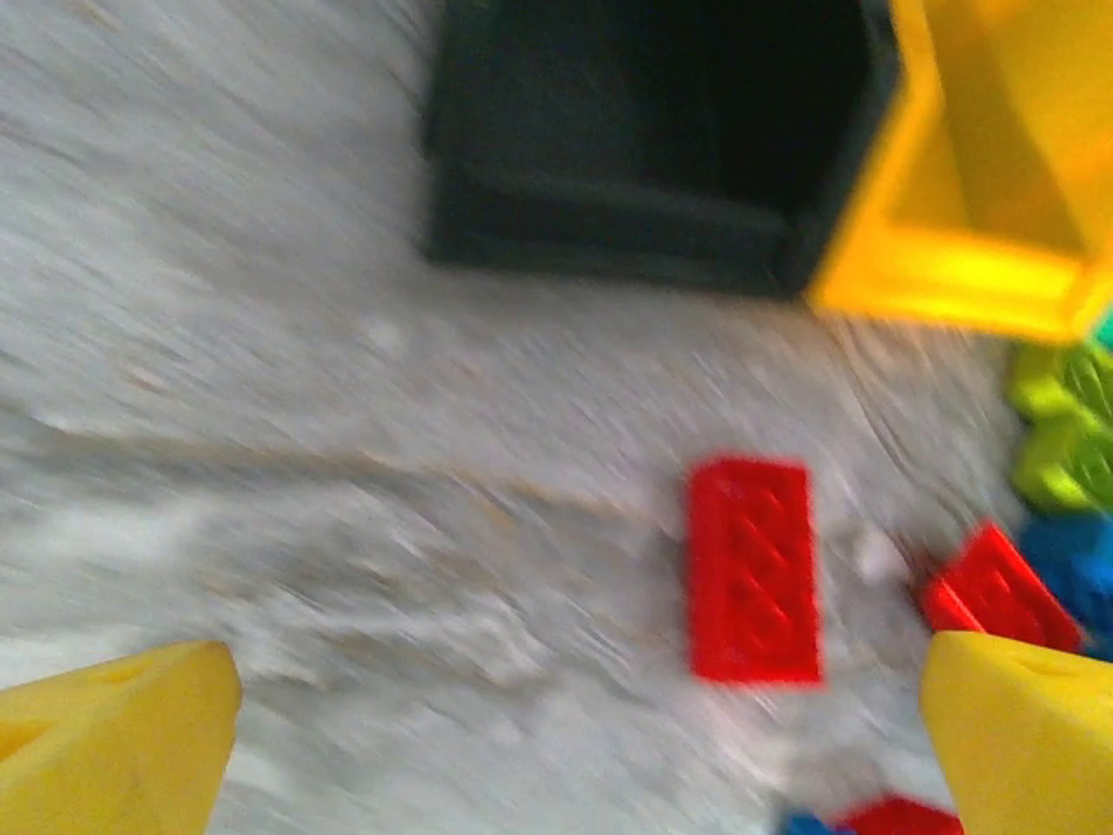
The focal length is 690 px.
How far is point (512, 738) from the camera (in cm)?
18.2
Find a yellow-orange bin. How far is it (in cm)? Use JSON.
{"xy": [967, 247], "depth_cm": 21.8}
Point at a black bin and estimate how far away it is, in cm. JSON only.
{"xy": [673, 140], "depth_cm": 24.8}
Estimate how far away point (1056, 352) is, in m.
0.258
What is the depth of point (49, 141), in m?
0.183
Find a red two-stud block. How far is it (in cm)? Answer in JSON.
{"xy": [752, 547], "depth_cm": 19.6}
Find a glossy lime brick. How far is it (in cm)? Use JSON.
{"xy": [1065, 468], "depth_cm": 24.1}
